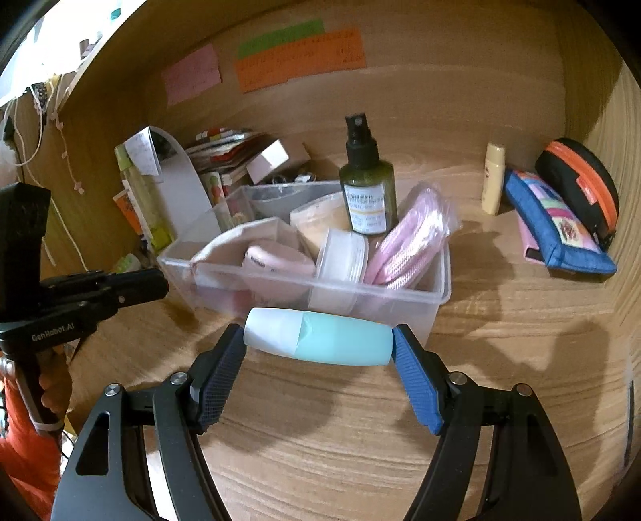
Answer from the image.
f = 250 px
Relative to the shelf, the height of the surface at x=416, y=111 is 0.138 m.
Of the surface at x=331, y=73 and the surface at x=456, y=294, the surface at x=456, y=294 is lower.
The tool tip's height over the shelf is 0.067 m.
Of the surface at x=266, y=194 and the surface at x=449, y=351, the surface at x=266, y=194 is higher.
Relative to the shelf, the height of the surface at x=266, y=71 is 0.238 m.
